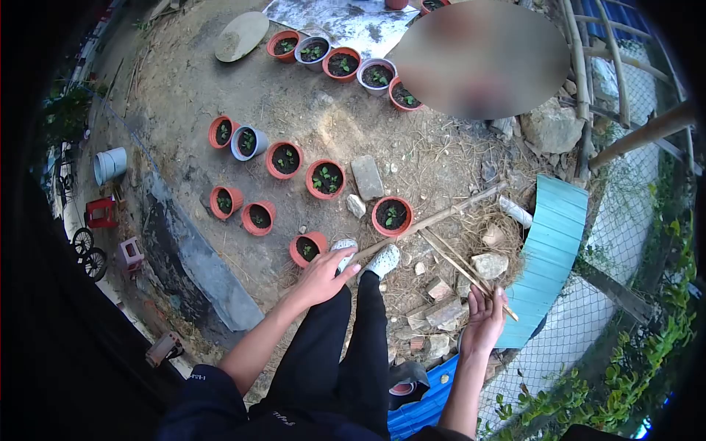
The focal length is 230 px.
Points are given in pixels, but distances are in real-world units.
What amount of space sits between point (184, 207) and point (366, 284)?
4.202 ft

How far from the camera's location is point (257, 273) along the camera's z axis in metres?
1.247

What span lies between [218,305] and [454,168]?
5.399 ft

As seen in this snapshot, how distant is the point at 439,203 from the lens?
1.043m

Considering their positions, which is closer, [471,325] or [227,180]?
[471,325]

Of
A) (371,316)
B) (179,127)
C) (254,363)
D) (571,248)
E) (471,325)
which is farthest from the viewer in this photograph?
(179,127)

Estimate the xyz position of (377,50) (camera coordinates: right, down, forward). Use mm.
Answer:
(58, -879, 880)

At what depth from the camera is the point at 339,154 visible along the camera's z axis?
1.038 meters

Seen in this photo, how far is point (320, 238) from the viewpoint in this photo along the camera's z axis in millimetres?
1079

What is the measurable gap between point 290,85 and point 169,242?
1354 millimetres

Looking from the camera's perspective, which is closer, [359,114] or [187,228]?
[359,114]

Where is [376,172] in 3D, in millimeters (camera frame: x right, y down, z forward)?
(49, -247, 1020)

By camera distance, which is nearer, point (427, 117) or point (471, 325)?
point (471, 325)

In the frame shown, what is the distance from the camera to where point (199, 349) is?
4.626ft

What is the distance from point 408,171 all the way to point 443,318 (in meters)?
0.816

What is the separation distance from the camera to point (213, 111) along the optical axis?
1.008 meters

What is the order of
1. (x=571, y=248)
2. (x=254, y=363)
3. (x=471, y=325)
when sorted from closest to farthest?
(x=254, y=363)
(x=471, y=325)
(x=571, y=248)

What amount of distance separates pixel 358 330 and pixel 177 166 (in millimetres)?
1488

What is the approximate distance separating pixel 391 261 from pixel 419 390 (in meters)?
0.869

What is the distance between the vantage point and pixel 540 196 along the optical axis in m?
0.915

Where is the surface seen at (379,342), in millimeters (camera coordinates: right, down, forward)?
(43, 350, 620)

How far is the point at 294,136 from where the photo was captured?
1.027m

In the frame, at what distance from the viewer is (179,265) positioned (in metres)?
1.294
